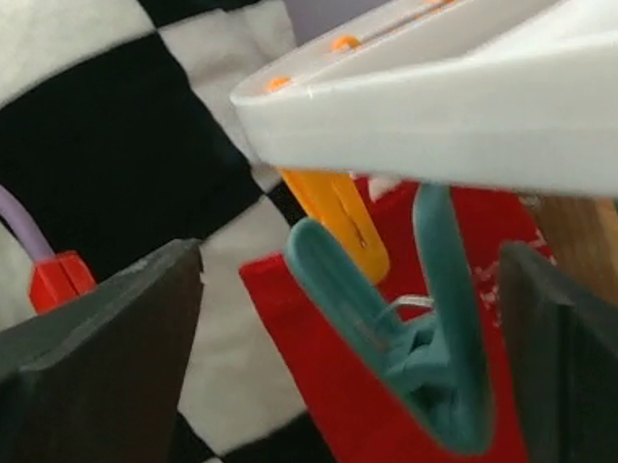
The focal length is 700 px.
### Estimate how far from the lens the surface at 521,312 is.
[A] 2.2 centimetres
[B] 7.2 centimetres
[C] 4.0 centimetres
[D] 12.9 centimetres
D

### Estimate how far from the lens the surface at 13,155 is.
[A] 46.9 centimetres
[B] 23.0 centimetres
[C] 5.6 centimetres
[D] 11.3 centimetres
A

### Estimate how far from the lens the surface at 223,119 is.
[A] 51.1 centimetres
[B] 29.0 centimetres
[C] 16.4 centimetres
[D] 90.0 centimetres
A

### Estimate how far from the lens the surface at 155,86 is.
[A] 29.4 centimetres
[B] 48.8 centimetres
[C] 81.1 centimetres
B

### Estimate how far from the lens the surface at 182,177 is.
[A] 32.8 centimetres
[B] 49.4 centimetres
B

### Estimate how far from the lens the surface at 513,351 is.
[A] 6.2 centimetres
[B] 13.7 centimetres
B

### Tell me how far into the scene the surface at 153,145 sits, measured from the camera.
[A] 70.8 centimetres
[B] 103.2 centimetres
[C] 150.4 centimetres
[D] 48.6 centimetres
D

